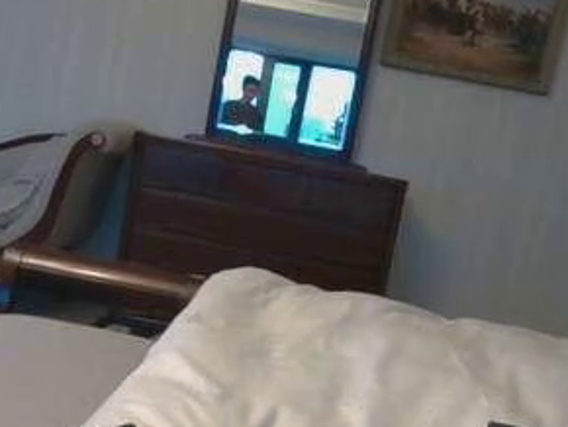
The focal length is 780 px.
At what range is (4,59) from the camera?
3725 millimetres

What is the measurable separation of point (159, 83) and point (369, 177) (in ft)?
3.78

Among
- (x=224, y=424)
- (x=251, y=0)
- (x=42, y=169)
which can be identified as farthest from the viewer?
(x=251, y=0)

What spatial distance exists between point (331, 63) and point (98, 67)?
1106 millimetres

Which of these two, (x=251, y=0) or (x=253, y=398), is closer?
(x=253, y=398)

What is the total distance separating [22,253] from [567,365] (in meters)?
1.24

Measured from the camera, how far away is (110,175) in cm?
339.6

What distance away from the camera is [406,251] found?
12.305 feet

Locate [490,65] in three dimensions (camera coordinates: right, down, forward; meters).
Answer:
(0.960, -0.686, 3.673)

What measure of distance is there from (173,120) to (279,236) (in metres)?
0.86

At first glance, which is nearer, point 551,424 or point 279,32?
point 551,424

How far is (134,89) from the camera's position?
3720 millimetres

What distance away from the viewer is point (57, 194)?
3051 millimetres

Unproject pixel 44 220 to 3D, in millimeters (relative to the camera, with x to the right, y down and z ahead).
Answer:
(-957, 29, 3060)

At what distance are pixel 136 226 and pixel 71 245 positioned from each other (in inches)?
13.25

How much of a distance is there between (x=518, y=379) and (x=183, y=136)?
266.6 centimetres

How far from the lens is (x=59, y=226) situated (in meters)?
3.14

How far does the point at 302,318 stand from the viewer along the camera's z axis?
4.796ft

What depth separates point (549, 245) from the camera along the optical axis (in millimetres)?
3729

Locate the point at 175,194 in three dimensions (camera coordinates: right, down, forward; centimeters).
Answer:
(-46.3, -7.6, 327.8)

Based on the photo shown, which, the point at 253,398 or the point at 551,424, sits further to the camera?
the point at 551,424

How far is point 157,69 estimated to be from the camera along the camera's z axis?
3709mm

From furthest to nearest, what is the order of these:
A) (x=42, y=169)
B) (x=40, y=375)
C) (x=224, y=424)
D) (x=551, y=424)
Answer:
(x=42, y=169) → (x=40, y=375) → (x=551, y=424) → (x=224, y=424)
